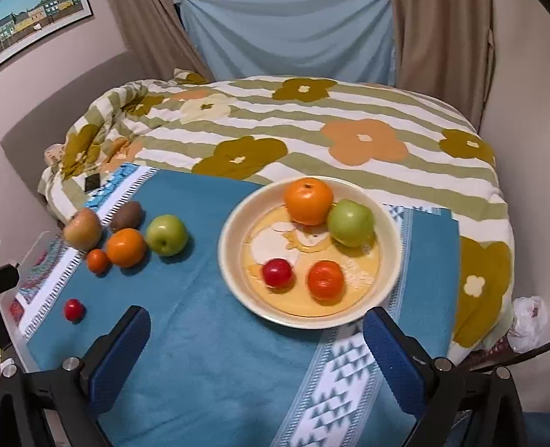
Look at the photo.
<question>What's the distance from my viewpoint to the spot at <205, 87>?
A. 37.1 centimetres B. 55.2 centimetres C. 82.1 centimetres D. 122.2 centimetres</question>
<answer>D</answer>
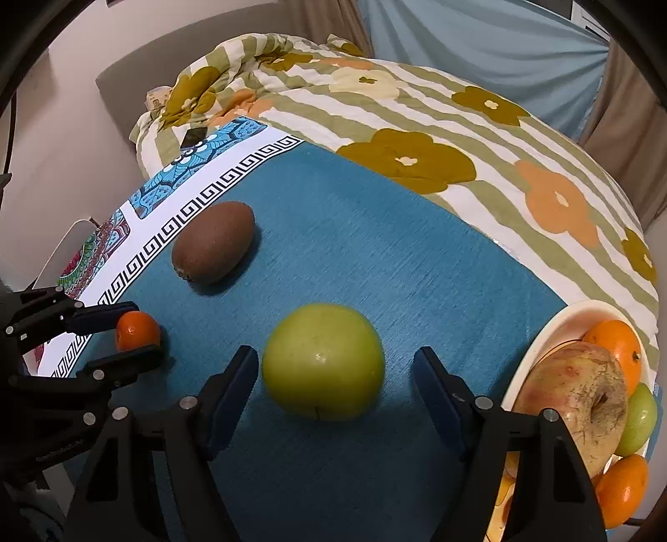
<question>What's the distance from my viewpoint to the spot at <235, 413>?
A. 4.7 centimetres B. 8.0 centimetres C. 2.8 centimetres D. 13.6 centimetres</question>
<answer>B</answer>
